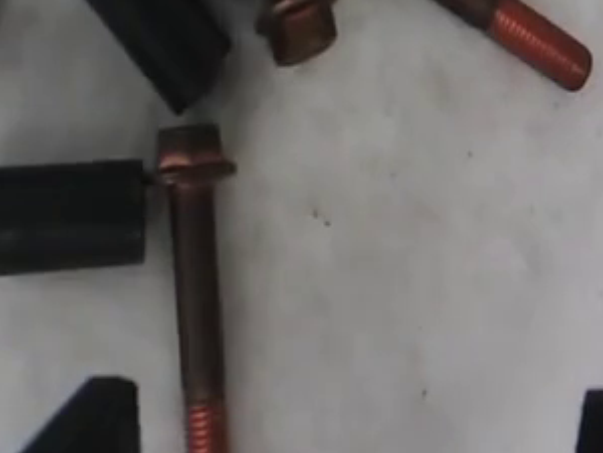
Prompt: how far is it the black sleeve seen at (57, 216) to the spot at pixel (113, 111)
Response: Approximately 2.9 cm.

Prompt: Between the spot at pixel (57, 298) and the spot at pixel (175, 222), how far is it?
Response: Approximately 2.9 cm.

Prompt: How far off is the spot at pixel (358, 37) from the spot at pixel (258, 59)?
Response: Approximately 2.3 cm.

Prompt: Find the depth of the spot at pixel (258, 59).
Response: Approximately 21.1 cm.

